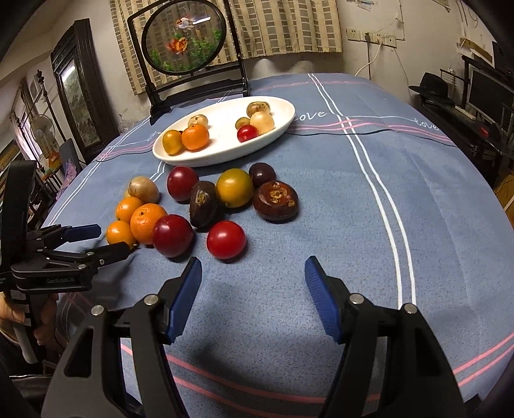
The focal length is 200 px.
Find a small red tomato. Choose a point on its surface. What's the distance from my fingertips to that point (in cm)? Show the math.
Where the fingertips would meet: at (256, 264), depth ≈ 12.9 cm
Small red tomato: at (225, 238), depth ≈ 14.8 cm
Forward = object depth - fingertip depth = 14.8 - 12.9 = 1.9 cm
Right of the fingertips ≈ -2.3 cm
Down from the fingertips ≈ -1.5 cm
Distance = sqrt(forward^2 + right^2 + down^2) = sqrt(1.9^2 + (-2.3)^2 + (-1.5)^2) = 3.3 cm
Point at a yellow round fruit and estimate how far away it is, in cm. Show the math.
Location: (234, 186)
Edges: (229, 169), (241, 206)
Apparent size = sqrt((241 - 229)^2 + (206 - 169)^2) = 39 px
True size ≈ 3.7 cm
Depth = focal length * true size / apparent size = 200 * 3.7 / 39 = 19.0 cm
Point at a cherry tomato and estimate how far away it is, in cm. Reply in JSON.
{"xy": [247, 132], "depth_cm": 26.3}
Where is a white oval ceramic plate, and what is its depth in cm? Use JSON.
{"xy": [224, 113], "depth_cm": 39.4}
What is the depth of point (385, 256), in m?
0.13
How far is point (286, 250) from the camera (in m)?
0.16
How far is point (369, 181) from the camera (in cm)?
19.0
